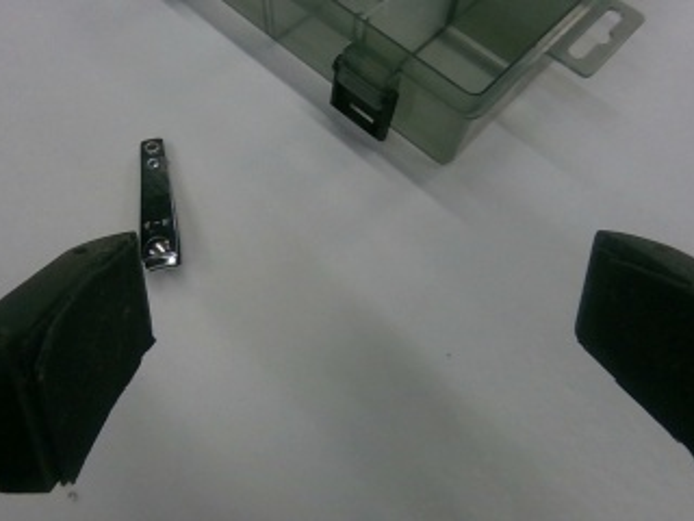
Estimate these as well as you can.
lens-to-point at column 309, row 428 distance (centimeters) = 15
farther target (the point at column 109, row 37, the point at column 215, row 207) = point at column 109, row 37
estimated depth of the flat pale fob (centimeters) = can't see any flat pale fob
